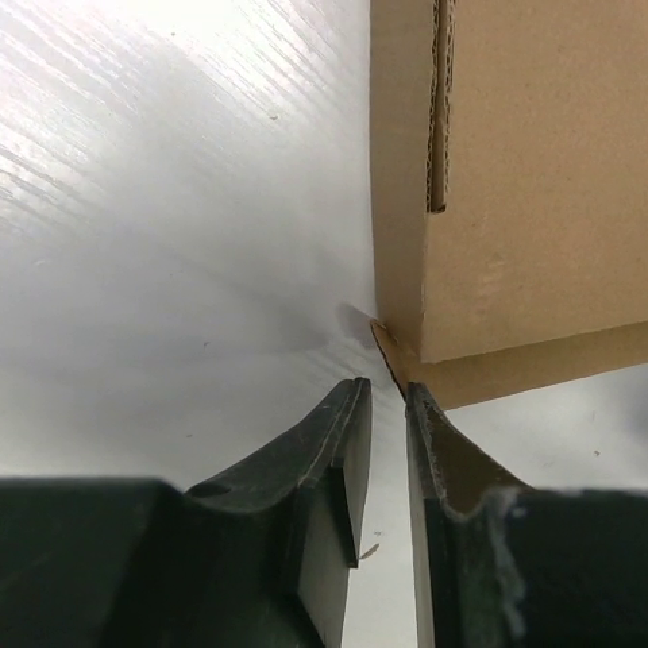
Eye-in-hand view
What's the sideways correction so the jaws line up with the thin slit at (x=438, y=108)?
0.012 metres right.
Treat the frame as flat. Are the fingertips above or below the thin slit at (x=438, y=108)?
Below.
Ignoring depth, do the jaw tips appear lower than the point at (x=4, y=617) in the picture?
No.
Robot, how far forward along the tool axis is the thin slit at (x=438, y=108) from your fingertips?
0.022 metres.
